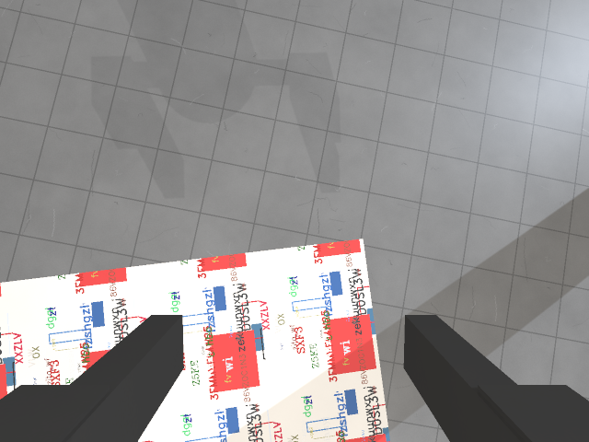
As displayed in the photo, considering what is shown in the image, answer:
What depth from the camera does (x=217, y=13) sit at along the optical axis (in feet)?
1.000

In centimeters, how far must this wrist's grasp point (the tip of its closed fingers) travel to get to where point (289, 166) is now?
16.9

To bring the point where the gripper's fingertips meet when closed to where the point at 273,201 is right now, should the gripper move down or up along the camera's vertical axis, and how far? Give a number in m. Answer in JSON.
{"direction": "up", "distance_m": 0.068}

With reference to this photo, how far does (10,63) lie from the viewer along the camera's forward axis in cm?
29.1

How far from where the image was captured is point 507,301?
0.301 m

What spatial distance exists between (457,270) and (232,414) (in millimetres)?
213

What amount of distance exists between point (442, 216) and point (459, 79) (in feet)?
0.394

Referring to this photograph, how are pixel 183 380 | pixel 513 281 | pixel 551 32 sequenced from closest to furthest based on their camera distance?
pixel 183 380 < pixel 513 281 < pixel 551 32

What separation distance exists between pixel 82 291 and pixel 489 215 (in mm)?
332

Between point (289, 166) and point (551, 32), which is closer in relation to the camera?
point (289, 166)

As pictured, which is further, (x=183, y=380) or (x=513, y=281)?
(x=513, y=281)

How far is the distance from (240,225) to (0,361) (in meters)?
0.204

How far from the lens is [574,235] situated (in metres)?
0.309

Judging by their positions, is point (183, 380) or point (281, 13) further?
point (281, 13)

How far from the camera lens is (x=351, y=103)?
30.6 centimetres

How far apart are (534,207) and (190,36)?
0.322m

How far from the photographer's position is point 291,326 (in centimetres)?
28.8

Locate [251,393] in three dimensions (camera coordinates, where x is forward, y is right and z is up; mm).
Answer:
(282, -33, -133)

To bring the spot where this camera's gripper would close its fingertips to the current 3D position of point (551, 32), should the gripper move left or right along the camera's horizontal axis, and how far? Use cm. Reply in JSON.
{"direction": "right", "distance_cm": 22.8}

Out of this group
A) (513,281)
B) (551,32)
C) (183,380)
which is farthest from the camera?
(551,32)

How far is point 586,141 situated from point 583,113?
0.97 inches

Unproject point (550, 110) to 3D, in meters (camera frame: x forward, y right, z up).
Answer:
(0.317, 0.223, 0.096)

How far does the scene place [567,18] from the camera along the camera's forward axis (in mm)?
325

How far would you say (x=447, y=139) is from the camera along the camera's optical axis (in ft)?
1.014

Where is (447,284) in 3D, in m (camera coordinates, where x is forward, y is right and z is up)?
(0.299, 0.126, -0.052)

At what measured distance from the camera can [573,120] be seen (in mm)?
318

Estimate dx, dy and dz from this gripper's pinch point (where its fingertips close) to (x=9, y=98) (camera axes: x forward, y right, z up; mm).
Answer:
(129, -225, 148)
